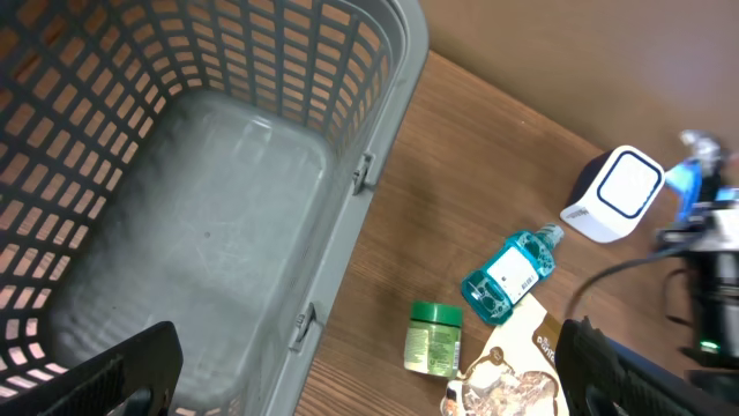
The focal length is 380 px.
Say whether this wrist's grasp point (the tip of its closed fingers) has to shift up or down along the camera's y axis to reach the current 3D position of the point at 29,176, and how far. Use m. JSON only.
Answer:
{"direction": "up", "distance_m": 0.065}

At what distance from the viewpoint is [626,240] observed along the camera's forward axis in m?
0.60

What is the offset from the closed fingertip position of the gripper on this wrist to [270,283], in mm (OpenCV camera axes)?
(-127, 61, 380)

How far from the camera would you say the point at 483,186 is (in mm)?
575

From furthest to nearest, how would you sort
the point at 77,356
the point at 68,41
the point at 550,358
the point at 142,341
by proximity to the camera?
the point at 550,358 → the point at 77,356 → the point at 68,41 → the point at 142,341

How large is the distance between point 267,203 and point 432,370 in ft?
0.96

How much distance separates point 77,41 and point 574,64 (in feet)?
1.95

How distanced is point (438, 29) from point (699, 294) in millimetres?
481

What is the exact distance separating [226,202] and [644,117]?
613 mm

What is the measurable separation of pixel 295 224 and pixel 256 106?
0.17 m

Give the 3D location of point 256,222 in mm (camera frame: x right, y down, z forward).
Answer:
(-150, 18, 491)

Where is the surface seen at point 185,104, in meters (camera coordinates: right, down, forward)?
(-0.256, -0.143, 0.512)

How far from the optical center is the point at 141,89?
46.2 centimetres

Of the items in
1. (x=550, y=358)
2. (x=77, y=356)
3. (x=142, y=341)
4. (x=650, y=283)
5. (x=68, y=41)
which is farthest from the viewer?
(x=650, y=283)

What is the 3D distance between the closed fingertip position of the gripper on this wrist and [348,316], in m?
0.41

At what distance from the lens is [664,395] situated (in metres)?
0.06

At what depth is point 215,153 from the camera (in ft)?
1.65

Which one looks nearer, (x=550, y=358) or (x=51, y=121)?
(x=51, y=121)

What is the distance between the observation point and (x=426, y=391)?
19.08 inches

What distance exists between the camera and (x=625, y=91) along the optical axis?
20.93 inches

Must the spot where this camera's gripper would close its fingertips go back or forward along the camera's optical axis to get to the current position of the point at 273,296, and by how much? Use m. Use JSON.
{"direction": "forward", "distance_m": 0.376}

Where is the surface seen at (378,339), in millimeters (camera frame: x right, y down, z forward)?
(9, 170, 490)

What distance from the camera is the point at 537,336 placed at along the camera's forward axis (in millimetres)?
529

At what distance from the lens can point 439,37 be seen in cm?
60.0

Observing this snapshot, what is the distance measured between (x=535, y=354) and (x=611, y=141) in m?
0.38

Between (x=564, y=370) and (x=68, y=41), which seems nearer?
(x=564, y=370)
